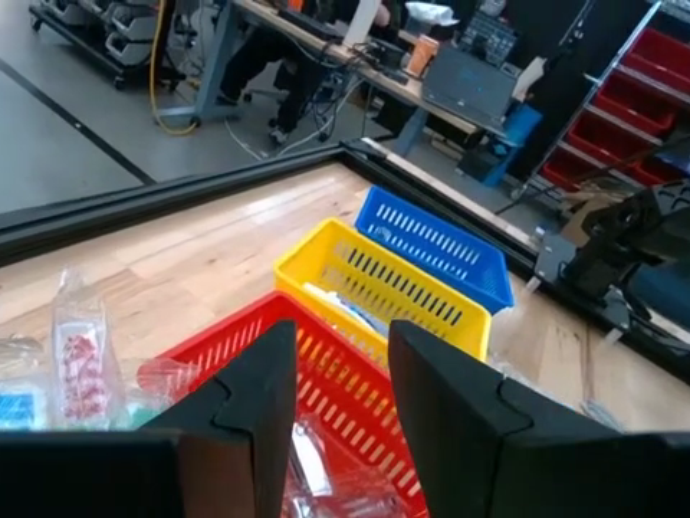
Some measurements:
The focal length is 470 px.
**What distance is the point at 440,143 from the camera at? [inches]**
About 160.0 in from the camera.

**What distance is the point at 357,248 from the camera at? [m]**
Depth: 0.392 m.

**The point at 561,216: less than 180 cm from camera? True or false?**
False.

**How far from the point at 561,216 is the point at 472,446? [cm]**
That's roughly 453.1 cm.

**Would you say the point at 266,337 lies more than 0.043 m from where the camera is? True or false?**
True.

